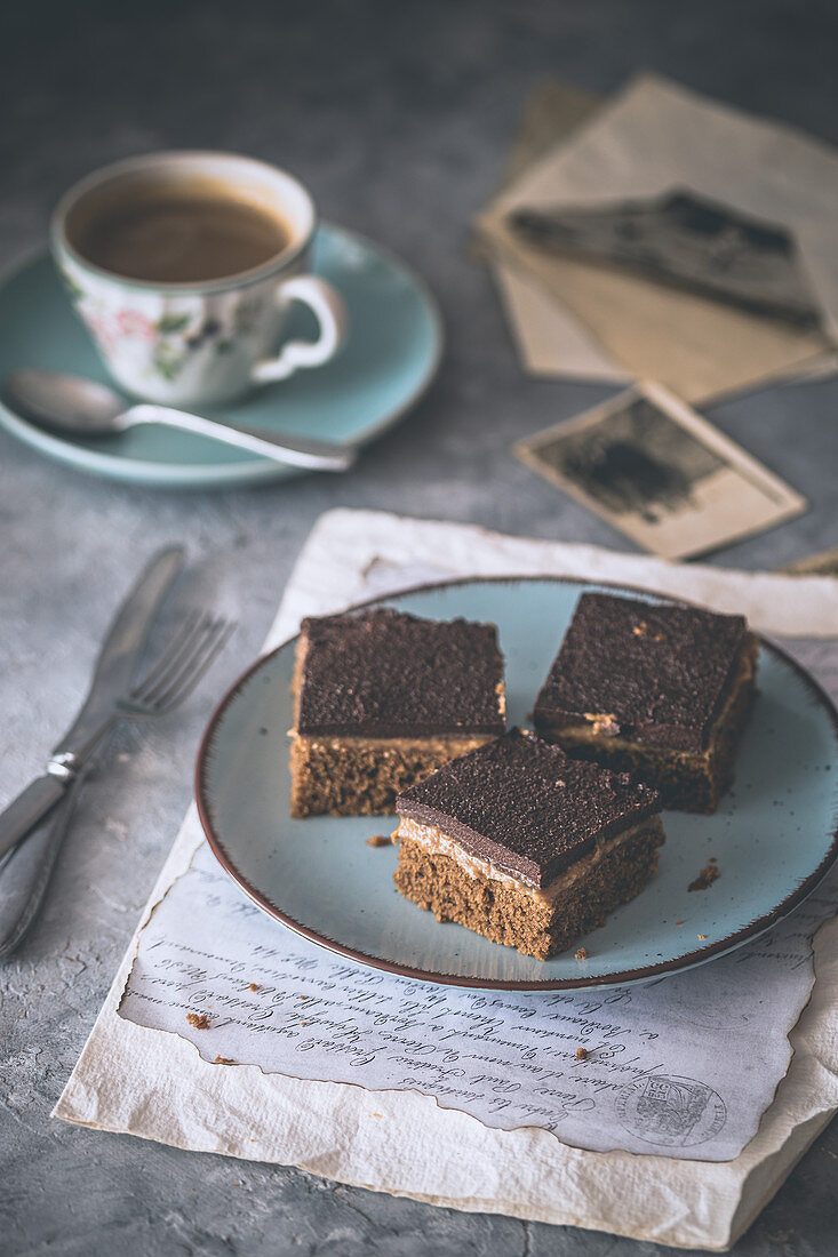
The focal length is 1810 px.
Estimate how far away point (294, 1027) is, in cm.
50.3
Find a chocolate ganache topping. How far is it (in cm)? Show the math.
Pixel: (527, 805)
Edges: (397, 800), (659, 809)
Apparent span = √((659 - 397)² + (809 - 800)²) = 262 px
Actual span ≈ 7.4 cm
Depth = focal length · actual span / apparent span = 1810 · 7.4 / 262 = 51.1 cm
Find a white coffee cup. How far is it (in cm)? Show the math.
Pixel: (207, 312)
Edges: (50, 229), (340, 344)
Apparent span = √((340 - 50)² + (344 - 229)²) = 312 px
Actual span ≈ 11.8 cm
Depth = focal length · actual span / apparent span = 1810 · 11.8 / 312 = 68.5 cm
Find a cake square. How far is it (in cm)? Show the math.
Pixel: (525, 842)
Edges: (394, 840), (661, 842)
Apparent span = √((661 - 394)² + (842 - 840)²) = 267 px
Actual span ≈ 7.5 cm
Depth = focal length · actual span / apparent span = 1810 · 7.5 / 267 = 50.8 cm
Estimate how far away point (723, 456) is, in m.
0.723
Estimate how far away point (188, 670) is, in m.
0.615
